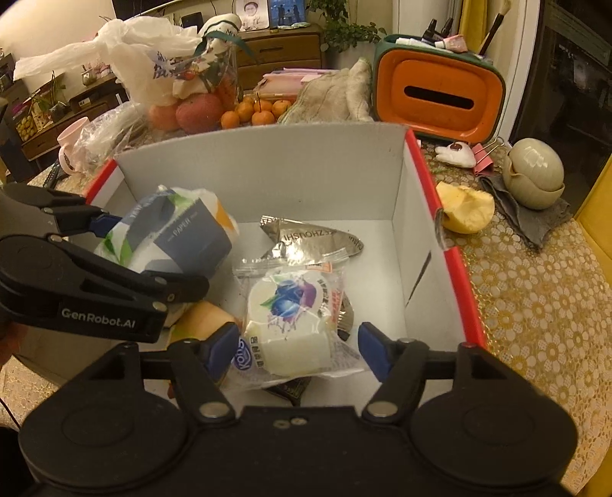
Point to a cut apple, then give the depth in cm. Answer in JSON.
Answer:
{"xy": [465, 210], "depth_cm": 23.8}

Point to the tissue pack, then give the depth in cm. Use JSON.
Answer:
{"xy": [180, 233], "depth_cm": 16.8}

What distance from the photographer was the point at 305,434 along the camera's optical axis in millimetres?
50

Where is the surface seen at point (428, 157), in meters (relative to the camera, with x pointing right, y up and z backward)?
(0.178, 0.143, -0.347)

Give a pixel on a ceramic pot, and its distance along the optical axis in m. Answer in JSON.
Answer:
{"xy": [536, 172], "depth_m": 0.234}

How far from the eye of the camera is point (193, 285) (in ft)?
0.555

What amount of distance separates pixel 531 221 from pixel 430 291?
9.00 inches

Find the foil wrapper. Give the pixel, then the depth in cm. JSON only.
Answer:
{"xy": [314, 241], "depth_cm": 21.6}

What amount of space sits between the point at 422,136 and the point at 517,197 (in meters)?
0.163

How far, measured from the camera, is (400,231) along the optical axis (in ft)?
0.792

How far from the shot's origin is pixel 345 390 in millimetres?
193

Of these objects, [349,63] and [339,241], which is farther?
[349,63]

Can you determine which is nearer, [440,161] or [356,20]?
[440,161]

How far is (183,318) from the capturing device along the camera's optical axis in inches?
7.29

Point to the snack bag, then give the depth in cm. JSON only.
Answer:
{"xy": [295, 317], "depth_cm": 14.9}

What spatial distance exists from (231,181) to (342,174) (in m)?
0.102

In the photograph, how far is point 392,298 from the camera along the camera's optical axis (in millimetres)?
233

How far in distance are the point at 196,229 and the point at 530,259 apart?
0.331 meters

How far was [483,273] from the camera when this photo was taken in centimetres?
23.8

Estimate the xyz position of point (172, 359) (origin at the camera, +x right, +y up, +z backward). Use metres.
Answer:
(-0.040, -0.031, -0.078)

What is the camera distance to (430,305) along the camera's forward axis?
0.520ft

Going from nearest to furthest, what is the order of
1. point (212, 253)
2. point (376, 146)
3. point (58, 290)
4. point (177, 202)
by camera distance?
point (58, 290) < point (177, 202) < point (212, 253) < point (376, 146)
